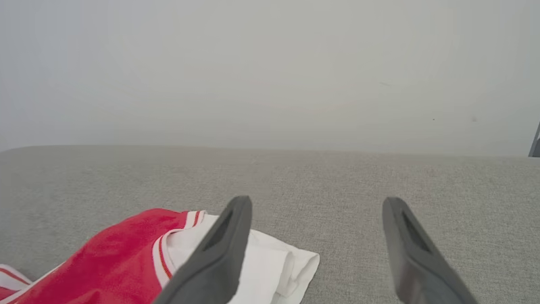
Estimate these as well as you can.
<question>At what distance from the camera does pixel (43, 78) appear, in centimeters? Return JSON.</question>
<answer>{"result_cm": 72.3}</answer>
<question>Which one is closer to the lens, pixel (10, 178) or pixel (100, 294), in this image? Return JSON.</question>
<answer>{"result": "pixel (100, 294)"}</answer>
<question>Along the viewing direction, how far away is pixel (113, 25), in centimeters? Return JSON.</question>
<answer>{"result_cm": 61.0}</answer>
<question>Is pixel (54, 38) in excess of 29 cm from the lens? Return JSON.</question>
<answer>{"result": true}</answer>
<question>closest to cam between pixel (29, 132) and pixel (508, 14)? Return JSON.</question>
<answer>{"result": "pixel (508, 14)"}</answer>
